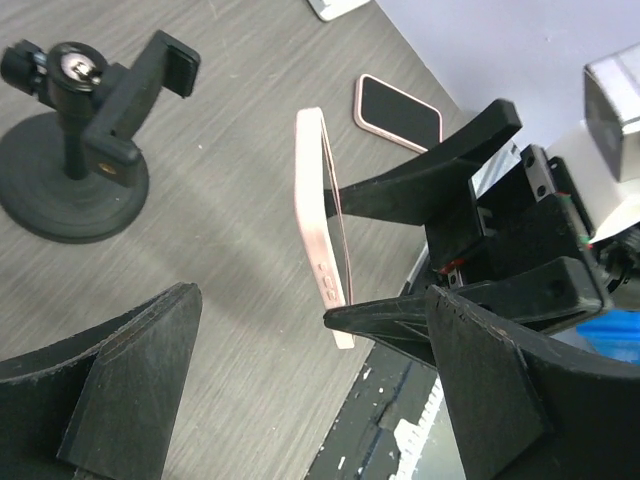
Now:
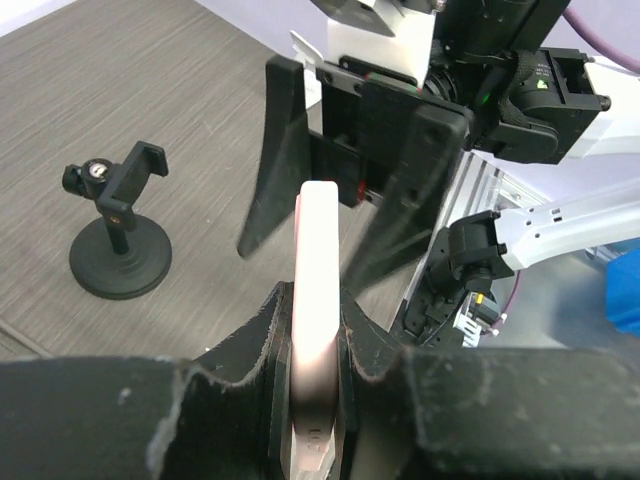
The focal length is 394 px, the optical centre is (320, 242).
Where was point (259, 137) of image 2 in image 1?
[277, 40]
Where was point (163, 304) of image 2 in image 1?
[131, 256]
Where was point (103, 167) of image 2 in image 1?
[88, 63]
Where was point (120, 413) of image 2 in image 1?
on the gripper
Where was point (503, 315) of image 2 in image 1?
hidden
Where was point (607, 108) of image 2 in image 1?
out of view
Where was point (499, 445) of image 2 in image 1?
on the gripper
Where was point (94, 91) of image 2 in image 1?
out of view
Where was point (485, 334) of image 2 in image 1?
hidden
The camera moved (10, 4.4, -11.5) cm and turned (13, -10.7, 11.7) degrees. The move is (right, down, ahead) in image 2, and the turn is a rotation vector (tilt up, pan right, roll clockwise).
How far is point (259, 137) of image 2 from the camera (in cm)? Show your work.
In image 1: (277, 40)
Lens distortion: small
Corrected for the turn = (277, 40) rotated by (-13, 10.7, -11.7) degrees = (323, 148)
Disparity in x = 323 - 259 = 64 px
Pixels from centre = 323 - 320 = 3 px
Depth = (focal length × move right - pixels from centre × move ahead) / disparity = (394 × 10 - 3 × (-11.5)) / 64 = (3940 - (-34.5)) / 64 = 3974.5 / 64 = 62.1 cm
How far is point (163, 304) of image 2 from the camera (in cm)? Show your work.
In image 1: (131, 256)
Lens distortion: small
Corrected for the turn = (131, 256) rotated by (-13, 10.7, -11.7) degrees = (224, 374)
Disparity in y = 374 - 304 = 70 px
Pixels from centre = 374 - 242 = 132 px
Depth = (focal length × move down - pixels from centre × move ahead) / disparity = (394 × 4.4 - 132 × (-11.5)) / 70 = (1733.6 - (-1518)) / 70 = 3251.6 / 70 = 46.5 cm
